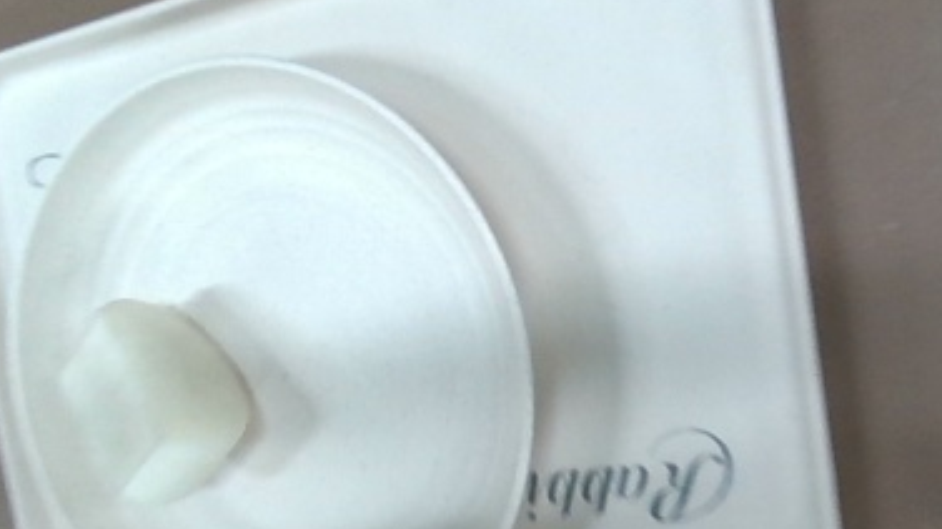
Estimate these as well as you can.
The camera sees the plate at a depth of 0.33 meters.
Between the bun located at [154, 399] and the plate located at [341, 492], the distance is 0.07 meters.
Width-wise, the bun comes in at 0.05 meters.
